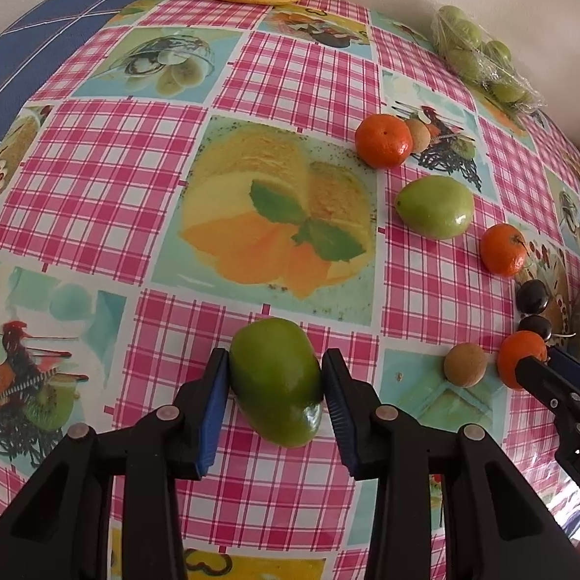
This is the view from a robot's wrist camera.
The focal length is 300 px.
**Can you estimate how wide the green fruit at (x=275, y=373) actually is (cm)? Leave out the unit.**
3.3

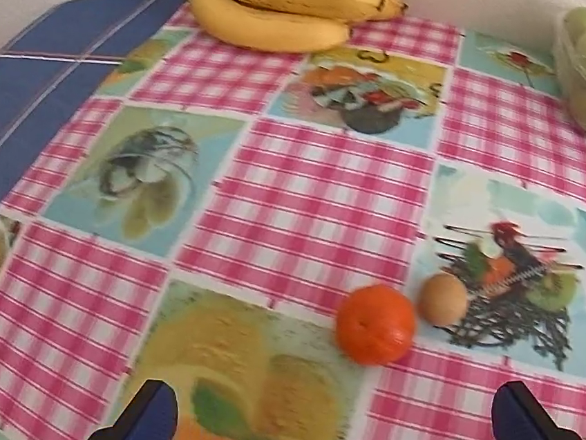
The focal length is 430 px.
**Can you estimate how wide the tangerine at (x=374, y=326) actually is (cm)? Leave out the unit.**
3.6

